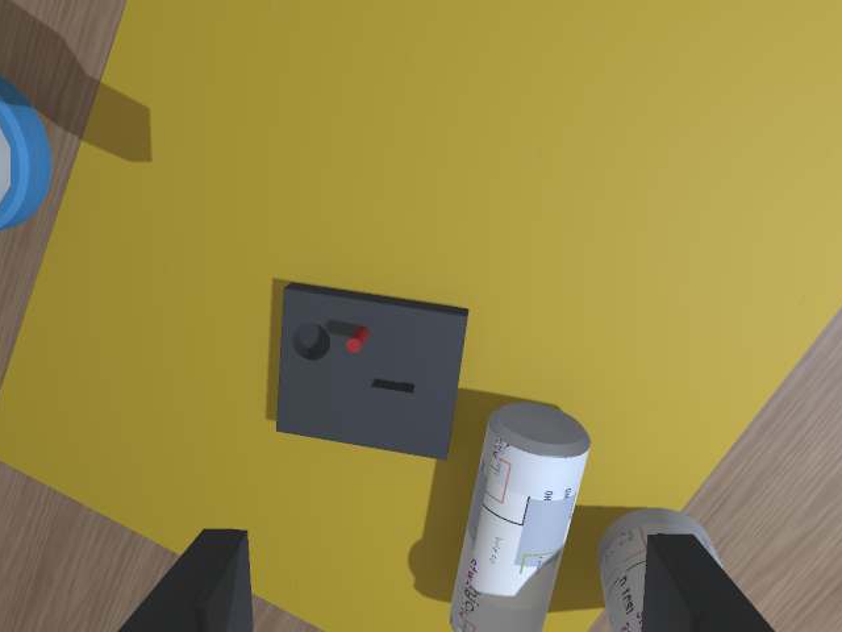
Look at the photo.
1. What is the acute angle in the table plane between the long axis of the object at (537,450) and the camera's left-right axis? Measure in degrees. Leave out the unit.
81
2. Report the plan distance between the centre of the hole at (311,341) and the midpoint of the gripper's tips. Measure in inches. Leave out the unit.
4.2
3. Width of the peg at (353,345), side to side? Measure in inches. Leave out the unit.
0.3
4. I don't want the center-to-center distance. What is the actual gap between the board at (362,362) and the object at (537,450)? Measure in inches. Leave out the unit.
0.8
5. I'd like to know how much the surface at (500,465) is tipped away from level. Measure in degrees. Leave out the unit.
41
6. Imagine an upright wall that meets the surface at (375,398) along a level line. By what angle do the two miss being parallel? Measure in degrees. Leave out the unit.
90
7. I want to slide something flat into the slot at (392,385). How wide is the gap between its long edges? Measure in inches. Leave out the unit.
0.2
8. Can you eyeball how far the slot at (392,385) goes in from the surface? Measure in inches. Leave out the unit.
0.4
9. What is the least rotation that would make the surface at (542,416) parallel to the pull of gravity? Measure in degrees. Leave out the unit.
0
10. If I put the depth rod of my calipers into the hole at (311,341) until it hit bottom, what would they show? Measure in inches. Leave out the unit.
0.5
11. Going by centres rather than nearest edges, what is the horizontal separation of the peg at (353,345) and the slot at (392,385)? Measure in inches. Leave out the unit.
1.3
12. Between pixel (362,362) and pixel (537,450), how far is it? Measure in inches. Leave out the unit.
4.1
